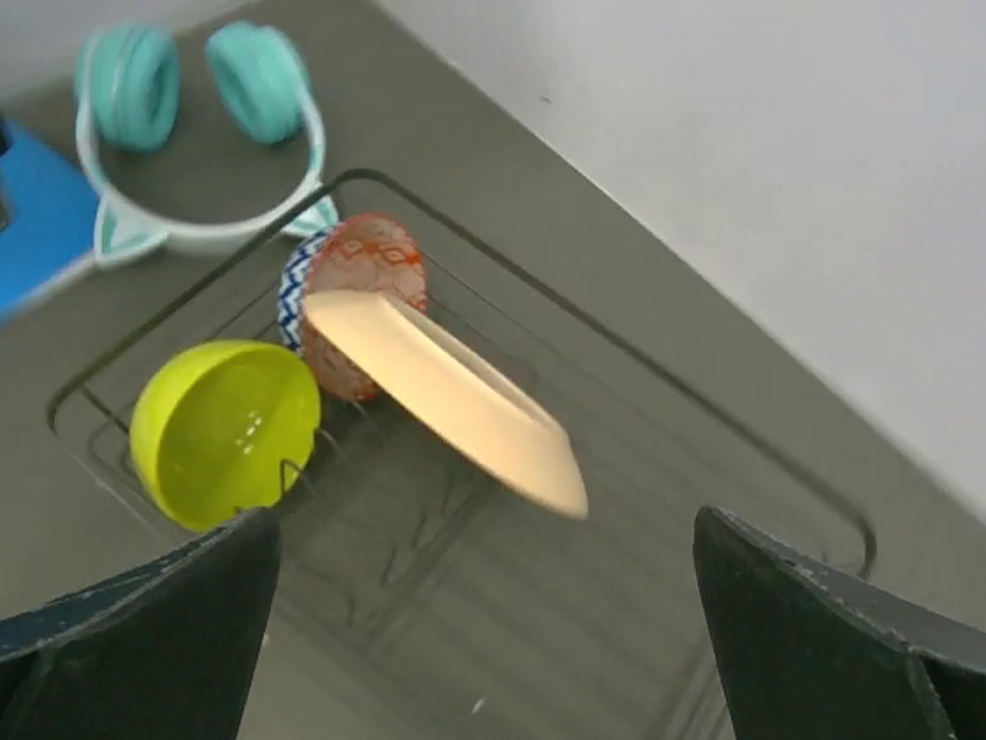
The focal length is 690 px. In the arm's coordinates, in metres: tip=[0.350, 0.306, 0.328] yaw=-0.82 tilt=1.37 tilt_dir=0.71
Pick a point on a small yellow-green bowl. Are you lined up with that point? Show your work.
Small yellow-green bowl: at (229, 412)
Going straight down, the gripper lands at: (376, 697)
Error right in the picture ≈ -0.103 m
Error up in the picture ≈ 0.141 m
Picture right, in the arm's axes = (cos(yaw), sin(yaw)) = (cos(-0.82), sin(-0.82)) = (0.682, -0.731)
Picture up, in the arm's axes = (-sin(yaw), cos(yaw)) = (0.731, 0.682)
Move = error right · picture right + error up · picture up = -0.103 · (0.682, -0.731) + 0.141 · (0.731, 0.682) = (0.033, 0.171) m
Goal = tip + move = (0.350, 0.306) + (0.033, 0.171) = (0.383, 0.477) m
Length of the move = √(0.033² + 0.171²) = 0.174 m
Lined up (within 0.02 m)? 0.174 ≥ 0.02, so no
